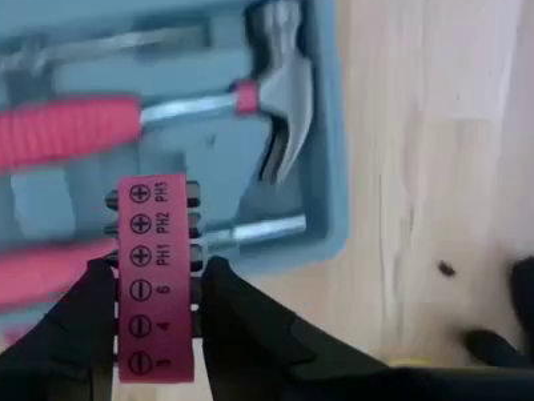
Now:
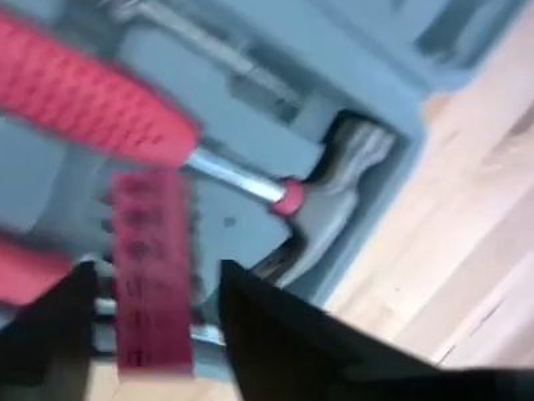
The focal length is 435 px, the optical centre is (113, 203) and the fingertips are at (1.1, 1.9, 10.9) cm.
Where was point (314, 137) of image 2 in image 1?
[239, 41]
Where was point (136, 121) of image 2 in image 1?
[89, 123]
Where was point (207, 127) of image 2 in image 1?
[141, 93]
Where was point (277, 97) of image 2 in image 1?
[181, 39]
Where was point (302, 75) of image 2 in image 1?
[192, 12]
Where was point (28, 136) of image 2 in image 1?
[35, 174]
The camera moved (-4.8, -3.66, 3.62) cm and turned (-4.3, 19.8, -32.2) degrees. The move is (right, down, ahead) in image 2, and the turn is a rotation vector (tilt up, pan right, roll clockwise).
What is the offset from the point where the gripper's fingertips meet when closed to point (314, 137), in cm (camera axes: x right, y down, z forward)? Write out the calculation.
Same point in image 1: (239, 41)
Lens distortion: small
Corrected for the turn = (239, 41) rotated by (4.3, -19.8, 32.2) degrees = (166, 66)
Shift in x = 166 − 314 = -148 px
Pixels from centre = 166 − 113 = 53 px
Depth = (focal length × move right − pixels from centre × move ahead) ÷ shift = (435 × (-4.8) − 53 × 3.62) ÷ (-148) = (-2088 − 191.86) ÷ (-148) = -2279.86 ÷ (-148) = 15.4 cm
Right of the camera = (x − centre x) × depth ÷ focal length = (314 − 113) × 15.4 ÷ 435 = 7.1 cm
Down from the camera = (y − centre y) × depth ÷ focal length = (137 − 203) × 15.4 ÷ 435 = -2.3 cm
From the fingertips = (right, down, depth) − fingertips = (7.1, -2.3, 15.4) − (1.1, 1.9, 10.9) = (6.0, -4.2, 4.5) cm
If I closed now, would that point be between the fingertips? no
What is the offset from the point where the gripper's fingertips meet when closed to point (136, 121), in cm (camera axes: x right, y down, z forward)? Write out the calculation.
Same point in image 1: (89, 123)
Lens distortion: small
Corrected for the turn = (89, 123) rotated by (4.3, -19.8, 32.2) degrees = (-3, 40)
Shift in x = -3 − 136 = -139 px
Pixels from centre = -3 − 113 = -116 px
Depth = (focal length × move right − pixels from centre × move ahead) ÷ shift = (435 × (-4.8) − (-116) × 3.62) ÷ (-139) = (-2088 − (-419.92)) ÷ (-139) = -1668.08 ÷ (-139) = 12.0 cm
Right of the camera = (x − centre x) × depth ÷ focal length = (136 − 113) × 12.0 ÷ 435 = 0.6 cm
Down from the camera = (y − centre y) × depth ÷ focal length = (121 − 203) × 12.0 ÷ 435 = -2.3 cm
From the fingertips = (right, down, depth) − fingertips = (0.6, -2.3, 12.0) − (1.1, 1.9, 10.9) = (-0.5, -4.2, 1.1) cm
If I closed now, would that point be between the fingertips? no
